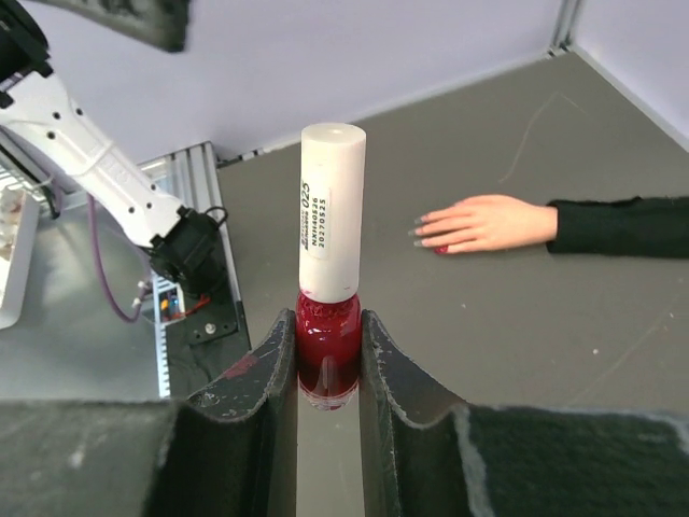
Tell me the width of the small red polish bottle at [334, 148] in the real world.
1.5 centimeters
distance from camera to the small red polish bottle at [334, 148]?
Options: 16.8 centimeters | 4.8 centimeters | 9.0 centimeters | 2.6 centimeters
9.0 centimeters
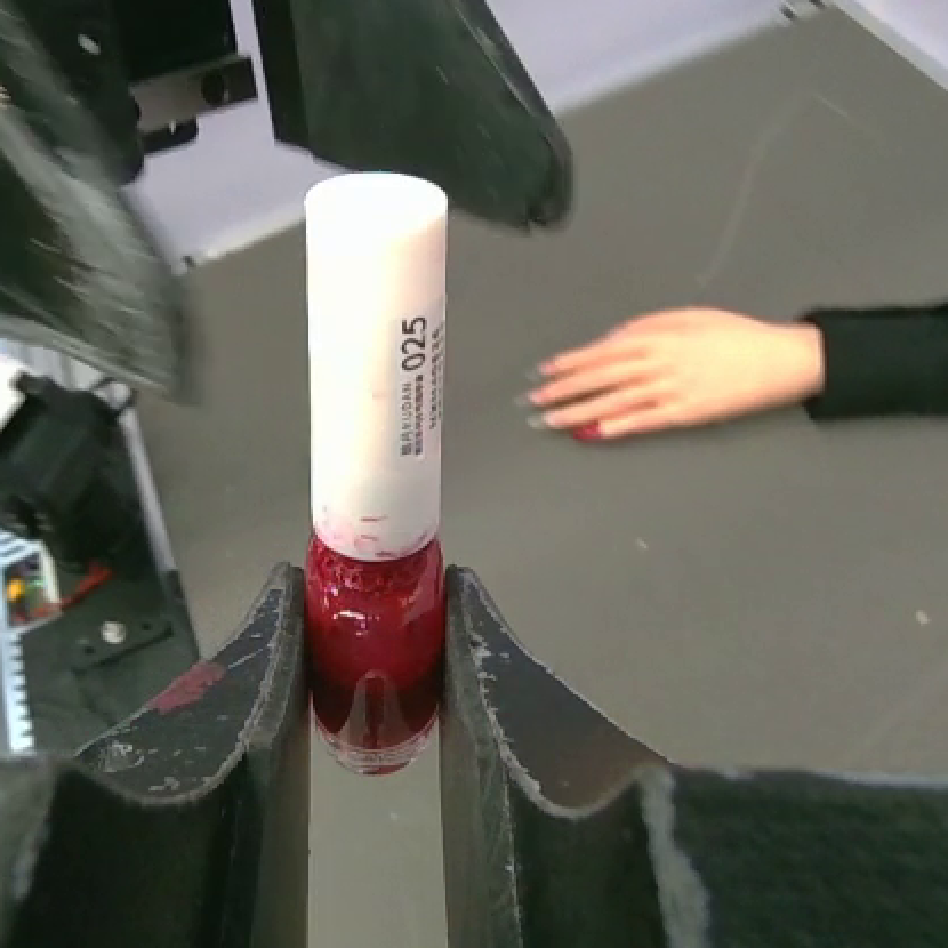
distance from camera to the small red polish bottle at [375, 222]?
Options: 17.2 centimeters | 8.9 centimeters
8.9 centimeters
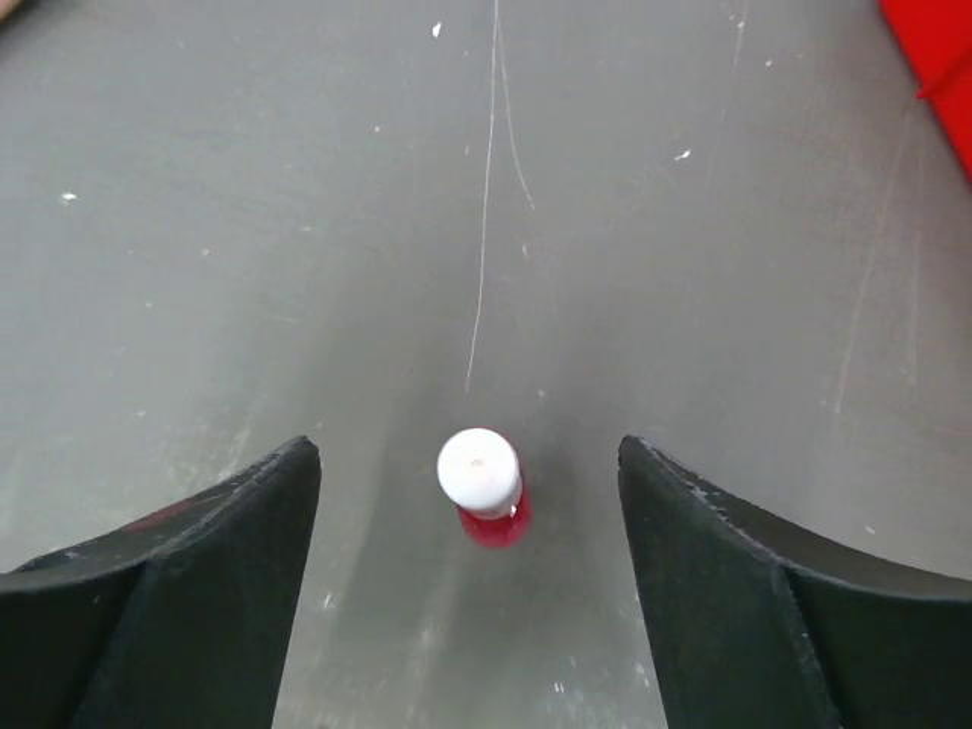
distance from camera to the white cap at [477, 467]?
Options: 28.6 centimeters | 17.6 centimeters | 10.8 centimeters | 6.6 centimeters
10.8 centimeters
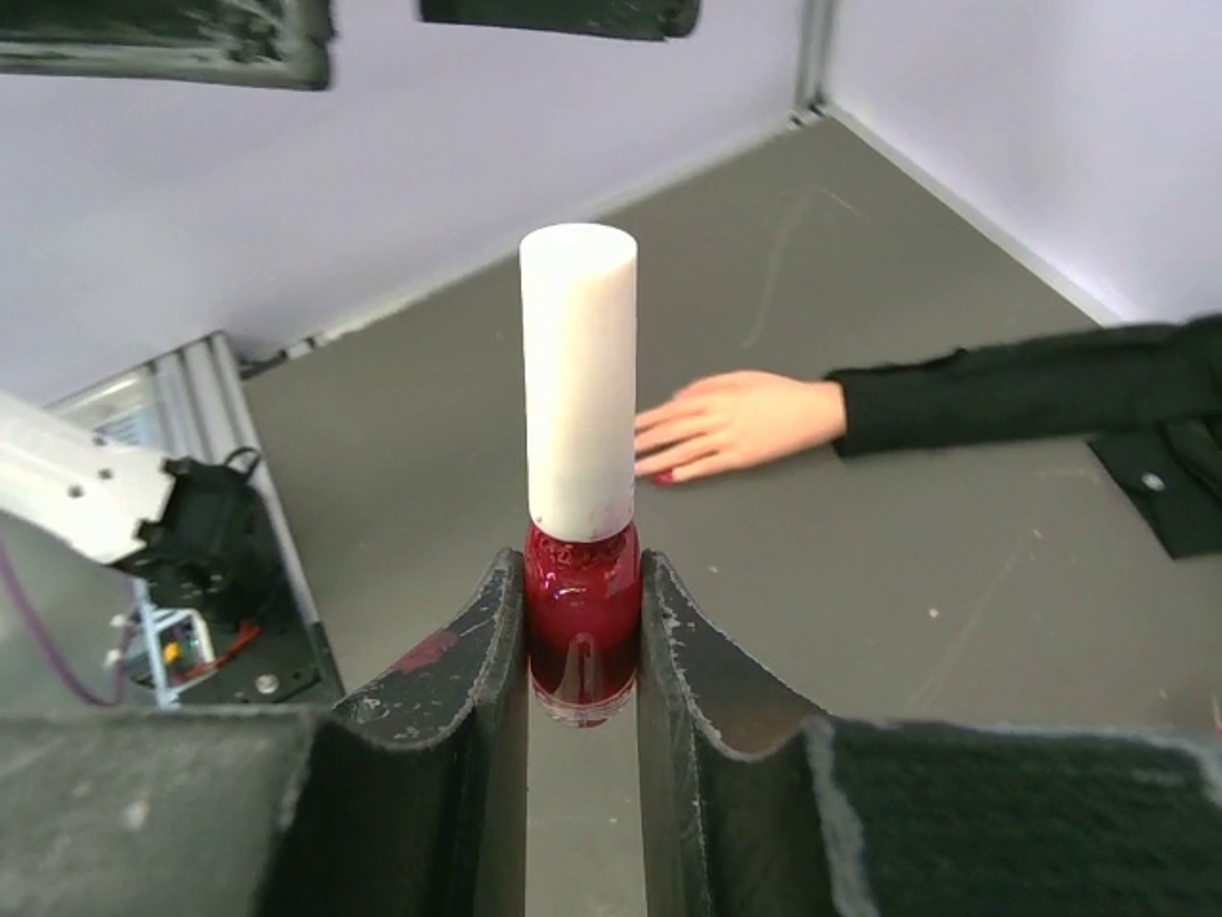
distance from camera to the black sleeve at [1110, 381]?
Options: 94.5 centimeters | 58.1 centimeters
58.1 centimeters
